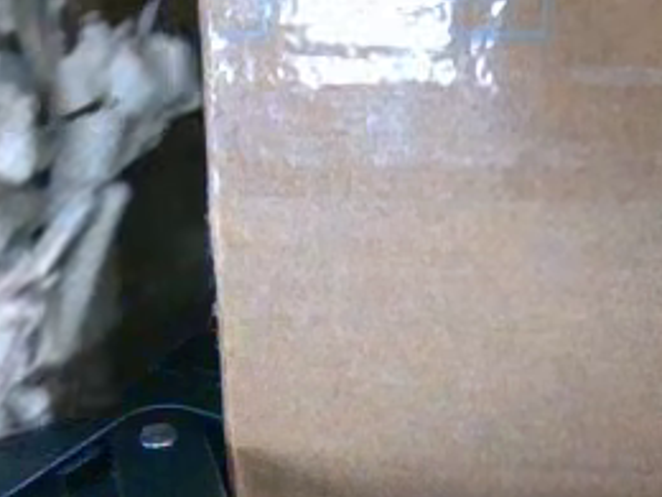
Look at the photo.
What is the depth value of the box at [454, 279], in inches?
The depth is 4.5 inches.

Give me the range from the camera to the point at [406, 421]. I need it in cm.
11.9 centimeters, roughly.

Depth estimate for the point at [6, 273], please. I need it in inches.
5.2 inches.

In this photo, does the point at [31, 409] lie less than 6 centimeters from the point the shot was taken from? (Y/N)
N

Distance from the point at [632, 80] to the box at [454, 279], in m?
Close to 0.027 meters.

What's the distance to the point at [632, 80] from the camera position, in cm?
Estimated at 10.8 centimeters.

